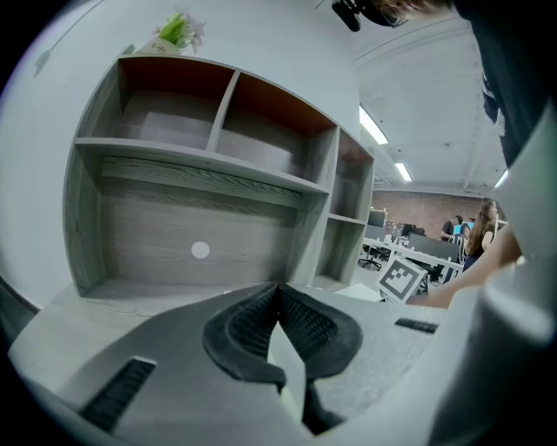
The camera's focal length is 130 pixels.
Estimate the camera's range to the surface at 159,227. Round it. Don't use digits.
Eleven inches.
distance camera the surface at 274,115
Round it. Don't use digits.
Thirteen inches.
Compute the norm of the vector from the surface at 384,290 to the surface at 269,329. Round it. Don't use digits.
Ten inches.
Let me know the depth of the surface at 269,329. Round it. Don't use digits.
Three inches.
